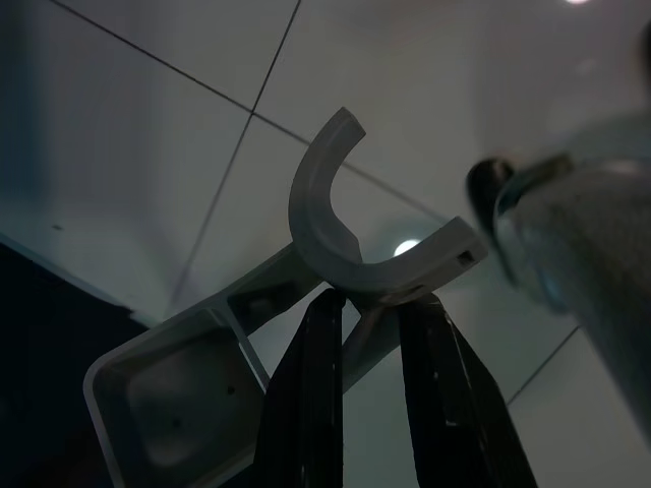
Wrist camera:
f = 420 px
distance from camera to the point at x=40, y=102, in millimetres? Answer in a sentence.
The point at x=40, y=102 is at a depth of 857 mm.
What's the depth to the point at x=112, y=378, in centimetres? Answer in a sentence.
Relative to the camera, the point at x=112, y=378 sits at a depth of 12.0 cm.
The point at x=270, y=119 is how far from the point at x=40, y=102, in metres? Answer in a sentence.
The point at x=40, y=102 and the point at x=270, y=119 are 0.570 m apart.
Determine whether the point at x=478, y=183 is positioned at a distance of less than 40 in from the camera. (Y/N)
Y
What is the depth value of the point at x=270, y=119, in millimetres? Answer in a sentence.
The distance between the lens and the point at x=270, y=119 is 633 mm.
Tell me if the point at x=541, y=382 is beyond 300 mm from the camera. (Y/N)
Y
